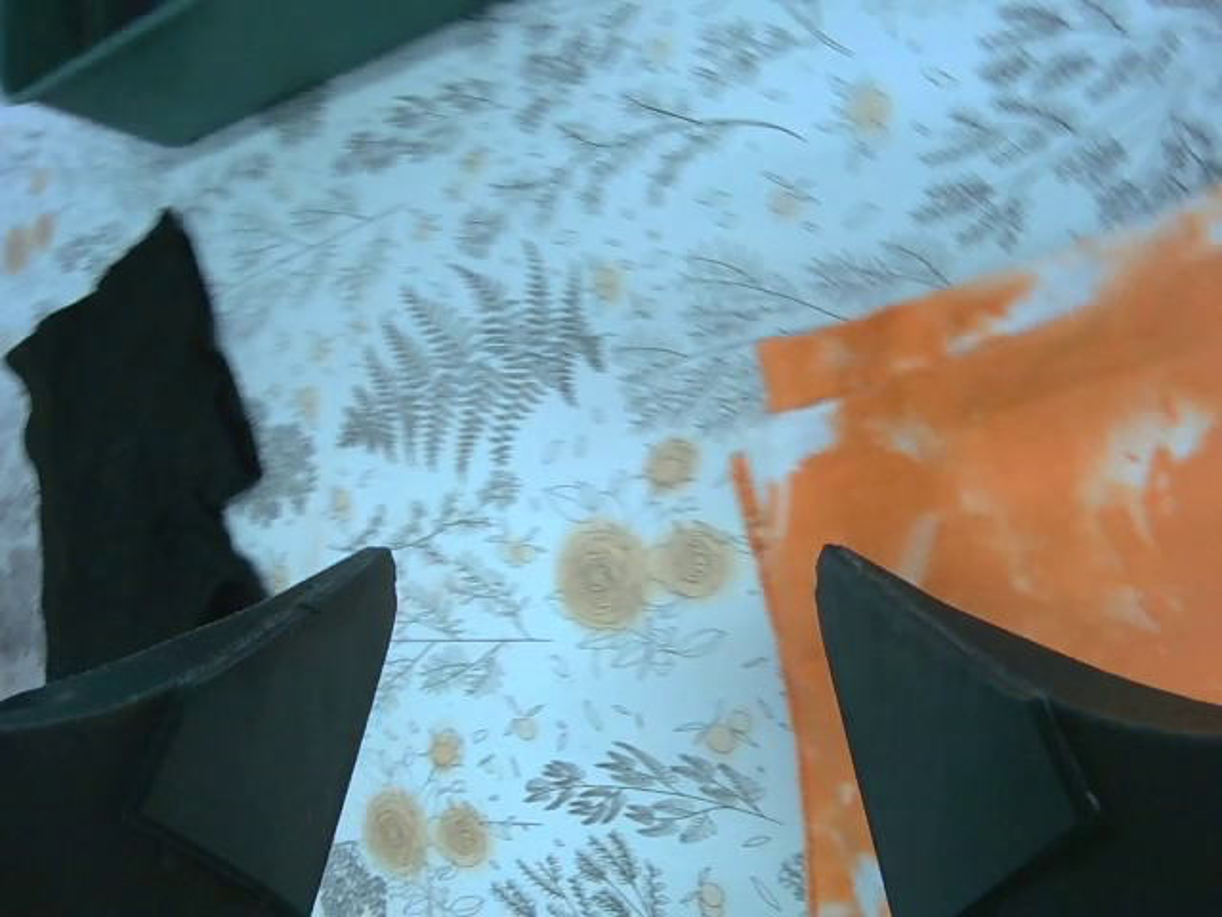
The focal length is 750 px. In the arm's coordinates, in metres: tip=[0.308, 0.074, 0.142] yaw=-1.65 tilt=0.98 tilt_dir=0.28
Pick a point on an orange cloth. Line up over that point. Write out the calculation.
Orange cloth: pixel (1016, 453)
Going straight down, the gripper lands at: (749, 534)
Offset right in the picture ≈ 0.073 m
Offset up in the picture ≈ 0.024 m
Picture right, in the arm's axes = (cos(yaw), sin(yaw)) = (cos(-1.65), sin(-1.65)) = (-0.079, -0.997)
Picture up, in the arm's axes = (-sin(yaw), cos(yaw)) = (0.997, -0.079)
Move = offset right · picture right + offset up · picture up = 0.073 · (-0.079, -0.997) + 0.024 · (0.997, -0.079) = (0.018, -0.075) m
Target = tip + move = (0.308, 0.074) + (0.018, -0.075) = (0.326, -0.001) m
Length of the move = √(0.018² + (-0.075)²) = 0.077 m
Lined up before moving (within 0.02 m)? 0.077 ≥ 0.02, so no
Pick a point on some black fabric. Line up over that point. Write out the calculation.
Black fabric: pixel (138, 430)
Going straight down, the gripper lands at: (749, 534)
Offset right in the picture ≈ -0.394 m
Offset up in the picture ≈ 0.047 m
Picture right, in the arm's axes = (cos(yaw), sin(yaw)) = (cos(-1.65), sin(-1.65)) = (-0.079, -0.997)
Picture up, in the arm's axes = (-sin(yaw), cos(yaw)) = (0.997, -0.079)
Move = offset right · picture right + offset up · picture up = -0.394 · (-0.079, -0.997) + 0.047 · (0.997, -0.079) = (0.078, 0.389) m
Target = tip + move = (0.308, 0.074) + (0.078, 0.389) = (0.386, 0.463) m
Length of the move = √(0.078² + 0.389²) = 0.397 m
Lined up before moving (within 0.02 m)? 0.397 ≥ 0.02, so no
